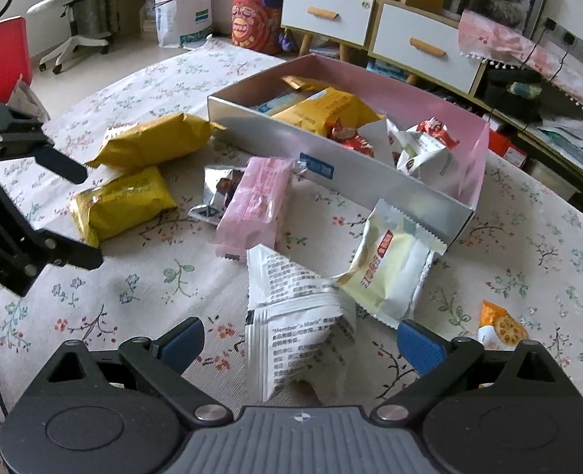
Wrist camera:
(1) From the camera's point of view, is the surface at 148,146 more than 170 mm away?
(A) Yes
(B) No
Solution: (A) Yes
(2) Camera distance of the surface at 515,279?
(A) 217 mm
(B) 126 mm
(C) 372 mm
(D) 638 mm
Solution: (A) 217 mm
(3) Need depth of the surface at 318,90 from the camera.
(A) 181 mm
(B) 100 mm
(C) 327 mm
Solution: (C) 327 mm
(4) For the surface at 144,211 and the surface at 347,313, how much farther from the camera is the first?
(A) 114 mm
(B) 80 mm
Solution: (B) 80 mm
